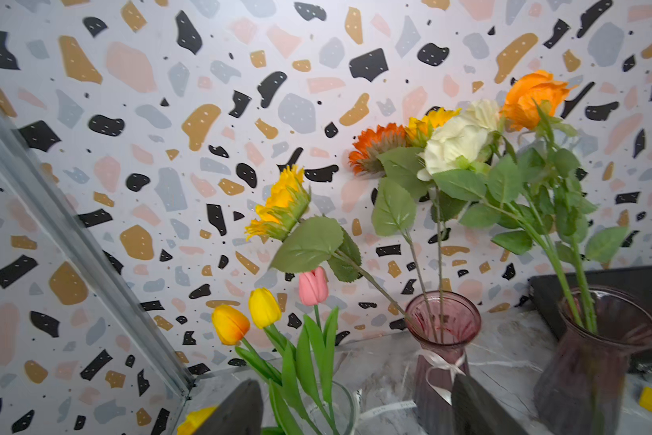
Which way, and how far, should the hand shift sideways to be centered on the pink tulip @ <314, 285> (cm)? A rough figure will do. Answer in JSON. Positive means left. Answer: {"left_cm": 5}
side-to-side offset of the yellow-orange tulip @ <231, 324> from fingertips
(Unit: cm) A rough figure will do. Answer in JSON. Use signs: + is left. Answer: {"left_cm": 14}
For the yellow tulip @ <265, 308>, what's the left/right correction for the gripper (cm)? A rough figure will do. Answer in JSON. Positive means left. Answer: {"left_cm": 10}
